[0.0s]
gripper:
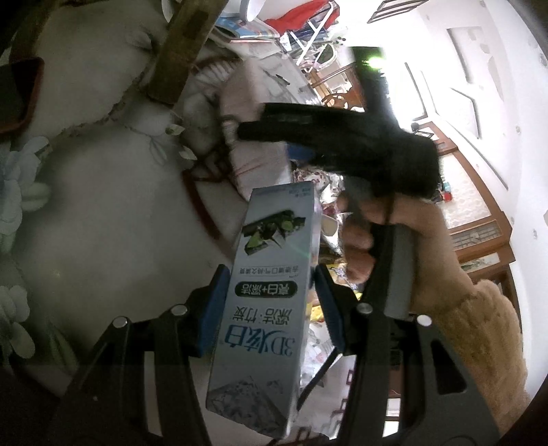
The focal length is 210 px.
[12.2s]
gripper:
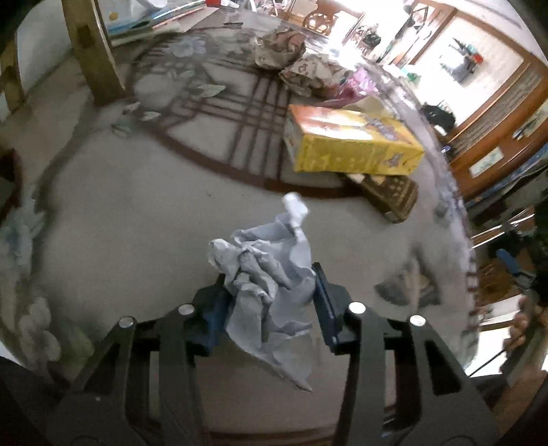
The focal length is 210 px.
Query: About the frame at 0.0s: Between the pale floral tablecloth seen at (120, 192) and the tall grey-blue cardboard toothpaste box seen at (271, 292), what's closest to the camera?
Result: The tall grey-blue cardboard toothpaste box is the nearer one.
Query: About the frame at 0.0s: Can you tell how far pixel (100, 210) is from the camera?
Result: Approximately 11.3 cm.
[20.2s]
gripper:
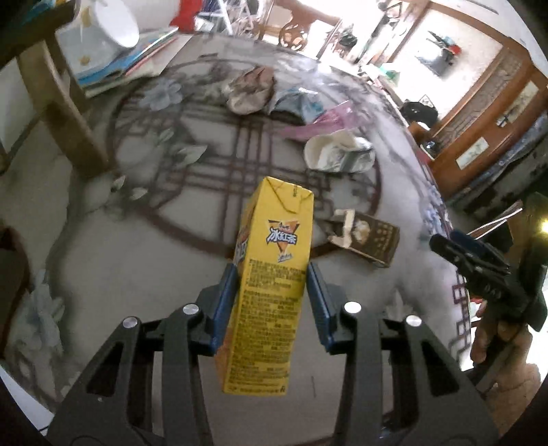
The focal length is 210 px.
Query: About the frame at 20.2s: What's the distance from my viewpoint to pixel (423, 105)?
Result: Its depth is about 192.2 cm.
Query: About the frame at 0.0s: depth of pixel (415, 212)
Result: That's 10.2 cm.
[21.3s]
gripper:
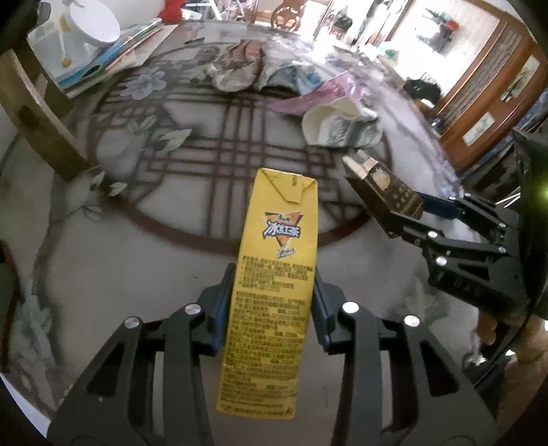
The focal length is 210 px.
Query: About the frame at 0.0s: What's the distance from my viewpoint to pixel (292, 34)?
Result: Its depth is about 77.7 cm.
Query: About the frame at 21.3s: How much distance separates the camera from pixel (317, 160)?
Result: Pixel (317, 160) sits about 22.2 cm away.
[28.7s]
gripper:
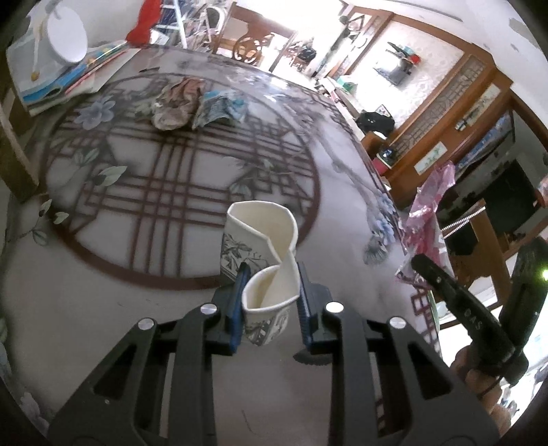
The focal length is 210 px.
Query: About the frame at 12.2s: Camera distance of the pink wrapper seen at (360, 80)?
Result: It's roughly 26.5 cm from the lens.
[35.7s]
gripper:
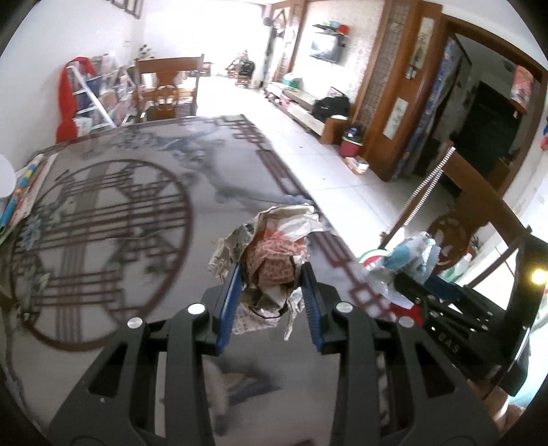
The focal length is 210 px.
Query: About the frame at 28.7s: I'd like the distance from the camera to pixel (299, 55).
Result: I'd estimate 382.9 cm.
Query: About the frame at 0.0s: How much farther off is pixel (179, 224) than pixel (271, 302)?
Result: My estimate is 7.1 cm.
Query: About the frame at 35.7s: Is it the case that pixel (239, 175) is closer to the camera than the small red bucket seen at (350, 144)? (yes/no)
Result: yes
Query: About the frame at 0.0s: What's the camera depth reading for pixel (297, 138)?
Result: It's about 12.4 cm away.
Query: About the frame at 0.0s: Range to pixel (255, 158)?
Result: I'd say 18.7 cm.
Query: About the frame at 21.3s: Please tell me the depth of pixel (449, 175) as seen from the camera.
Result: It's about 32.4 cm away.
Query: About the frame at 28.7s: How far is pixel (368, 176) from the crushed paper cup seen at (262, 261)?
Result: The distance is about 42.9 cm.
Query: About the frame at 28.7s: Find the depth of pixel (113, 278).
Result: It's roughly 13.4 cm from the lens.
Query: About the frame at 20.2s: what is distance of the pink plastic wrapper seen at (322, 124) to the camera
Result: Maybe 28.6 cm.
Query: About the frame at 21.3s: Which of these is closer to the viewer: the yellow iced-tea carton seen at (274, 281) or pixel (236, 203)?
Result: Should be the yellow iced-tea carton seen at (274, 281).
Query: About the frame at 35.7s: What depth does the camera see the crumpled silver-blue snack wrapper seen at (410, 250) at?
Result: The depth is 16.6 cm.
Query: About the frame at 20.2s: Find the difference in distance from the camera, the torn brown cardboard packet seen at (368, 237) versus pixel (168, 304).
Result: Approximately 6.6 cm.
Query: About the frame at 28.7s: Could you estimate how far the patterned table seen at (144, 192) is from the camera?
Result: Approximately 19.0 cm.
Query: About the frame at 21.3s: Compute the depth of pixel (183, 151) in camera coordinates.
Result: 18.6 cm.
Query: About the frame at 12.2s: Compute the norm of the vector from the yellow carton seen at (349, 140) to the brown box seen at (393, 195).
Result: 8.3 cm
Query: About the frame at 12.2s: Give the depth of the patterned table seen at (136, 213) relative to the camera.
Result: Around 12.8 cm.
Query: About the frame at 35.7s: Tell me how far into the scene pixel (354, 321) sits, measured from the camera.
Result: The camera is 6.5 cm from pixel (354, 321).
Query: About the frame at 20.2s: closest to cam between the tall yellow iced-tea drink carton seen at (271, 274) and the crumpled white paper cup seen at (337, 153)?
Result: Closer: the tall yellow iced-tea drink carton
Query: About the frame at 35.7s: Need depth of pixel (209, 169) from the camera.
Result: The camera is 43.6 cm from pixel (209, 169).
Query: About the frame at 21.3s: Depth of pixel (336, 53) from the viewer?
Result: About 45.1 cm from the camera.
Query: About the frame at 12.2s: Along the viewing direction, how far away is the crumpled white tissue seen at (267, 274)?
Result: Roughly 9.9 cm from the viewpoint.
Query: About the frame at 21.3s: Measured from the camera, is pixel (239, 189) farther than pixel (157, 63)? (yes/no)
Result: no
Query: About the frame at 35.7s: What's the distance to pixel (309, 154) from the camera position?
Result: About 228.9 cm.
